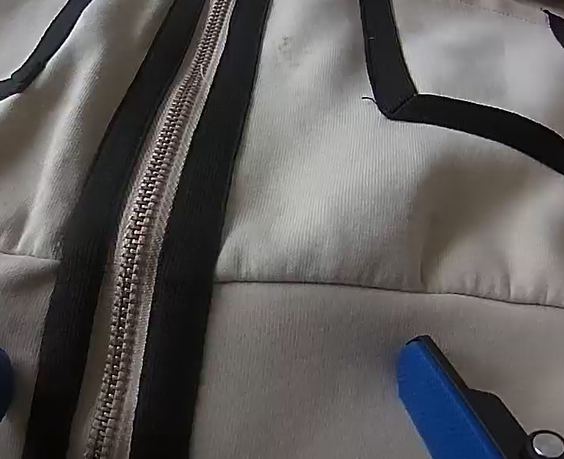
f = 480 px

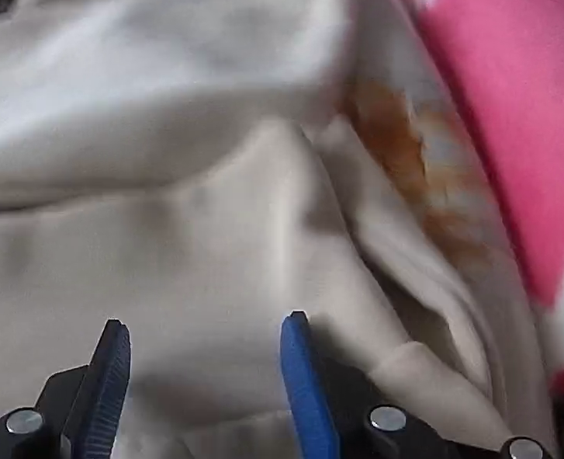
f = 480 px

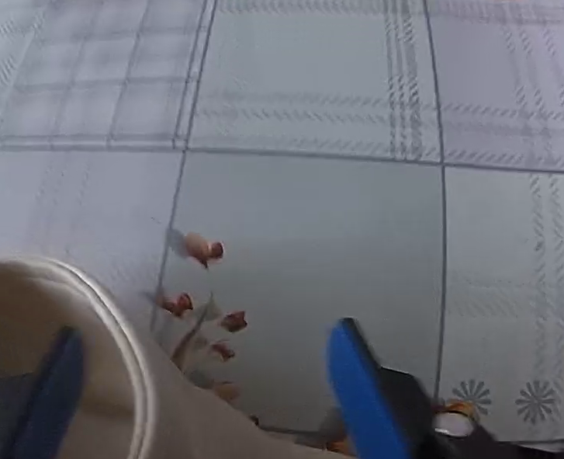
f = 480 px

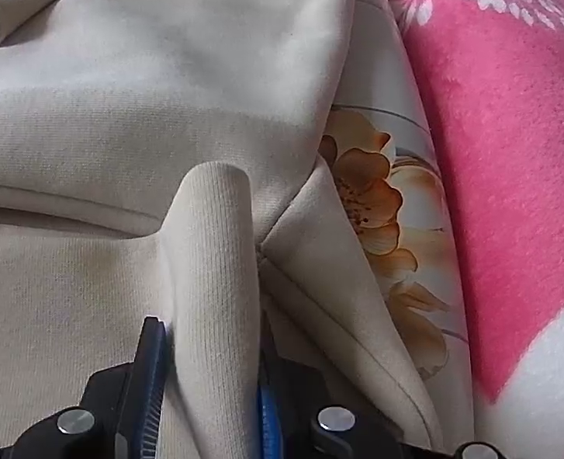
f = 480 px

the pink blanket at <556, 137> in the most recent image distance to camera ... 20 cm
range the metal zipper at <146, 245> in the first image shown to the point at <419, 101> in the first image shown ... 10 cm
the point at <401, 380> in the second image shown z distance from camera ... 10 cm
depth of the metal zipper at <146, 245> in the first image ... 12 cm
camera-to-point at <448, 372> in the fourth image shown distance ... 14 cm
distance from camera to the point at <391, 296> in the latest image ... 15 cm
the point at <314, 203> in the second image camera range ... 13 cm
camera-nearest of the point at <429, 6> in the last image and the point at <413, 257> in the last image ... The point at <413, 257> in the last image
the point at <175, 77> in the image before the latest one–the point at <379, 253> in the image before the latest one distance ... 11 cm
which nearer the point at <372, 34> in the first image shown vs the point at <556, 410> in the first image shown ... The point at <556, 410> in the first image shown
